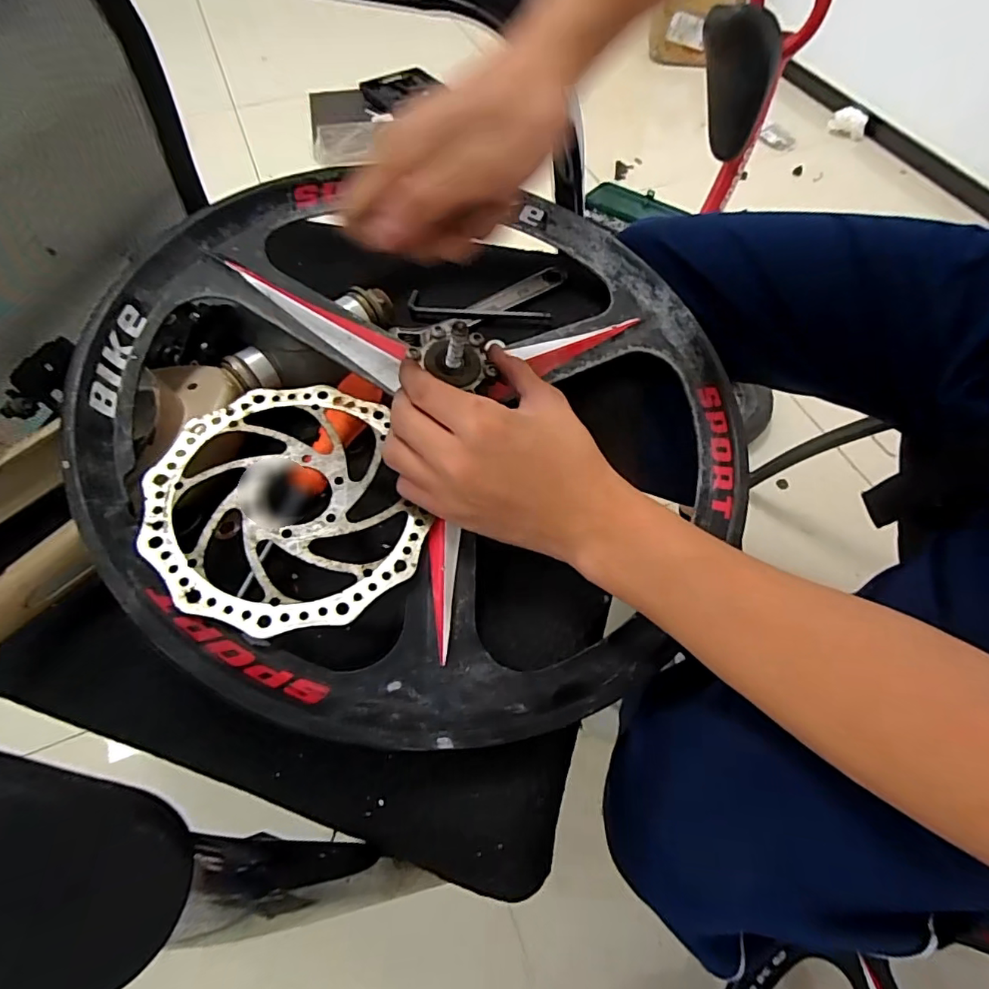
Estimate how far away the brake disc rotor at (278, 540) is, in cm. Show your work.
Edges: (139, 521), (430, 521)
Physical size ~ 16.2 cm
Size in pixels = 430 - 139 = 291 px
Focal length ~ 530 px
Depth = focal length * physical size / size in pixels = 530 * 16.2 / 291 = 29.5 cm
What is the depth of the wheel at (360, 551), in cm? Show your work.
Edges: (63, 465), (750, 465)
Physical size ~ 44.0 cm
Size in pixels = 750 - 63 = 687 px
Depth = focal length * physical size / size in pixels = 530 * 44.0 / 687 = 33.9 cm
